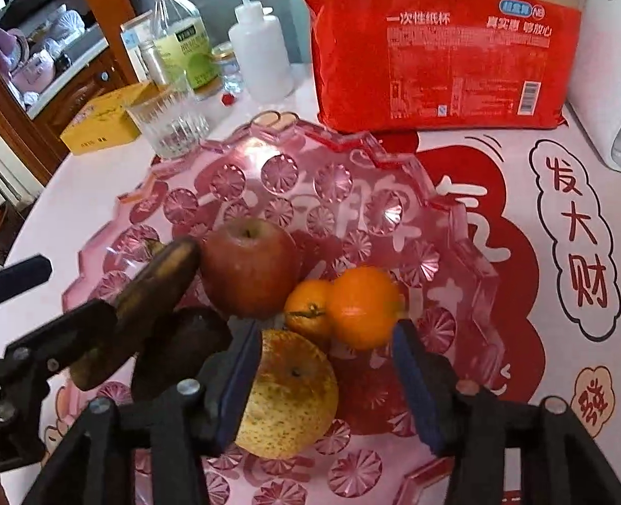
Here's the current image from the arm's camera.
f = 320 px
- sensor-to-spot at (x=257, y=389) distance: 13.1 cm
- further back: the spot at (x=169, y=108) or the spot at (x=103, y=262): the spot at (x=169, y=108)
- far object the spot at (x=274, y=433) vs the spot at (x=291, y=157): the spot at (x=291, y=157)
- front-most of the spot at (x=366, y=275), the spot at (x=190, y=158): the spot at (x=366, y=275)
